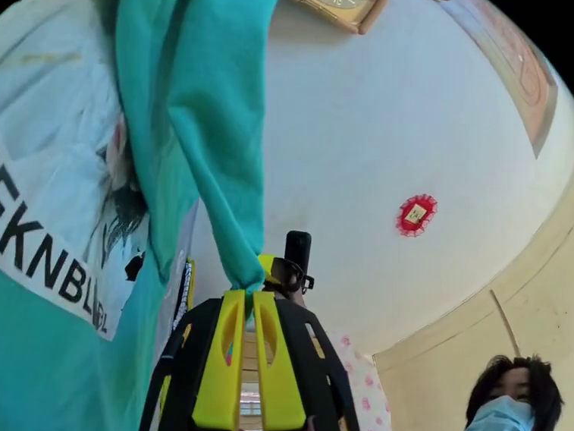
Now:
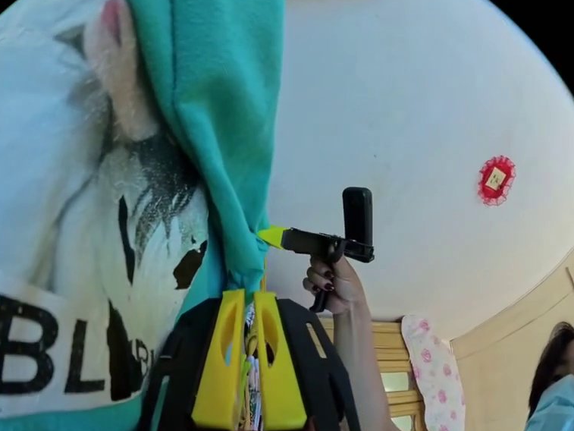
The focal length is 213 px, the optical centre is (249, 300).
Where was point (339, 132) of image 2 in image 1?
[274, 167]
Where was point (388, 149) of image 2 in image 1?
[315, 185]
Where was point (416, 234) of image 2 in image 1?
[337, 259]
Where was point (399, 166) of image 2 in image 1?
[323, 200]
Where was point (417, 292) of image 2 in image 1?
[339, 311]
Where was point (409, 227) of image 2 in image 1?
[330, 253]
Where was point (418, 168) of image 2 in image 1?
[341, 202]
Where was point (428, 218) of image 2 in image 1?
[348, 246]
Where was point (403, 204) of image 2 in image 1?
[325, 233]
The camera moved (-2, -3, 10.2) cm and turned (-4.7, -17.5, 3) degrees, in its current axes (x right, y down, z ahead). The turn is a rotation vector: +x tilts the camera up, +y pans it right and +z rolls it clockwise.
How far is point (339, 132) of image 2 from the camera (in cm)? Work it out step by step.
Match in image 1: (274, 167)
Lens distortion: too large to triangulate
Estimated depth: about 56.9 cm
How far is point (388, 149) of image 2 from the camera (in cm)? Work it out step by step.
Match in image 1: (315, 185)
Lens distortion: too large to triangulate
Estimated depth: about 57.2 cm
